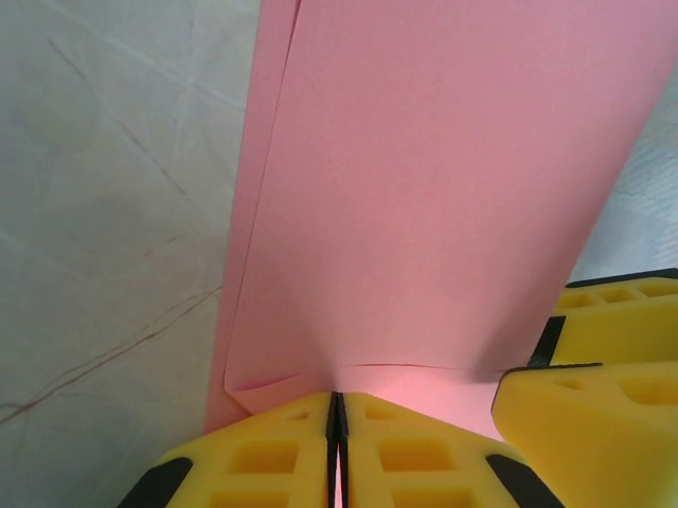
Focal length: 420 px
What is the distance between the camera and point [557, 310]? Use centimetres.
12.4 centimetres
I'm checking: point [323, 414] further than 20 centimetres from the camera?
Nope
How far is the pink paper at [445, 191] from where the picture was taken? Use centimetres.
9.3 centimetres
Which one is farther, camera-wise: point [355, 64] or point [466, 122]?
Point [466, 122]
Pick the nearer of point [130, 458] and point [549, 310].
Point [130, 458]
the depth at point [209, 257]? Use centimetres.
6.3 centimetres
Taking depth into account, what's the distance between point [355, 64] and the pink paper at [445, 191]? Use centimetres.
3.7 centimetres
